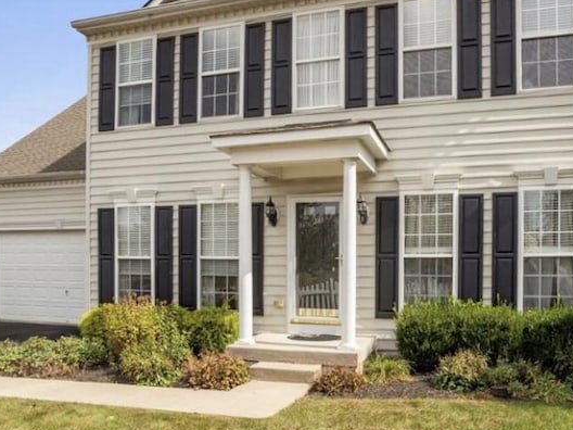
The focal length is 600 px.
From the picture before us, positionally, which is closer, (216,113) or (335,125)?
(335,125)

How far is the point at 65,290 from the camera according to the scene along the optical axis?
1433 centimetres

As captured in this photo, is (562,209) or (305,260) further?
(305,260)

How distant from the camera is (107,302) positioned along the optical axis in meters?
11.6

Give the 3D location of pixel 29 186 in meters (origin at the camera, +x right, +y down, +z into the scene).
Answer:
(-6.12, -0.72, 14.65)

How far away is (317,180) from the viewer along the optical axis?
986 centimetres

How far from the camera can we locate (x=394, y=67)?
31.0ft

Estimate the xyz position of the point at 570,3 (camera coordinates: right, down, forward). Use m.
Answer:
(4.18, -3.11, 8.42)

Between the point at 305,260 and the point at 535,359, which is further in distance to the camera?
the point at 305,260

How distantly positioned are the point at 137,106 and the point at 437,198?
599 centimetres

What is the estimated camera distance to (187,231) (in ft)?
35.9

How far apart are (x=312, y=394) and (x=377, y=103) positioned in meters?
4.59

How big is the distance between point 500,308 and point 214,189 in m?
5.22

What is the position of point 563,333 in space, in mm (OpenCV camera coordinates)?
(3602, 1534, 7727)

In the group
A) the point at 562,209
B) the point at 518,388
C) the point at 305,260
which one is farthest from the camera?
the point at 305,260

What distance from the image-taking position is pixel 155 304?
11.1 m

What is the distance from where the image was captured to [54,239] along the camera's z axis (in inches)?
569

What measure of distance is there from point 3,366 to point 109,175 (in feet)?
13.1

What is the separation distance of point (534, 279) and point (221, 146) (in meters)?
5.05

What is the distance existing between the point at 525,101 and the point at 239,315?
548 centimetres

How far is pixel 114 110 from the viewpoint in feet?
38.4

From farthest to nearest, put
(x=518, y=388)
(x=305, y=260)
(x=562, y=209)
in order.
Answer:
(x=305, y=260), (x=562, y=209), (x=518, y=388)

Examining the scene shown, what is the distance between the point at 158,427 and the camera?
250 inches
